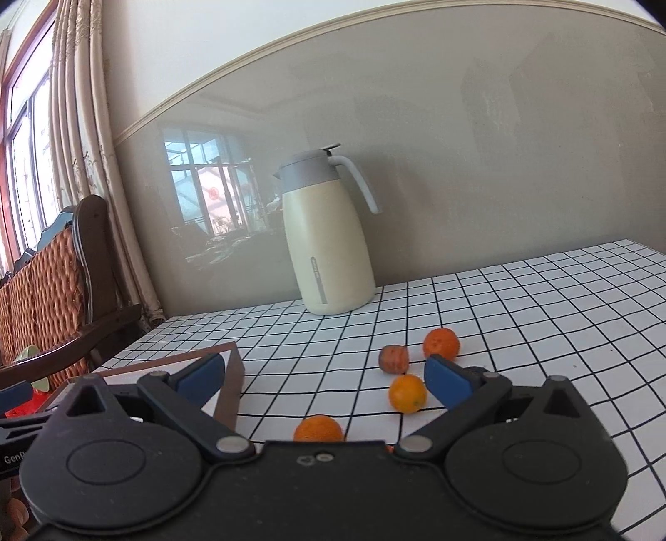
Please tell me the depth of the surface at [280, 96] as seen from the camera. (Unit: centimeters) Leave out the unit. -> 56.2
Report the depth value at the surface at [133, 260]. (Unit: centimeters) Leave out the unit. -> 74.3
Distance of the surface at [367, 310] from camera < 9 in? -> No
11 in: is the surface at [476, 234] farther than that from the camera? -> Yes
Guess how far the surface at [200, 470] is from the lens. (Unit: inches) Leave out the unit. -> 1.8
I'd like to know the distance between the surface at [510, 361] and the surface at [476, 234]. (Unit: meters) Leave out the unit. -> 0.342
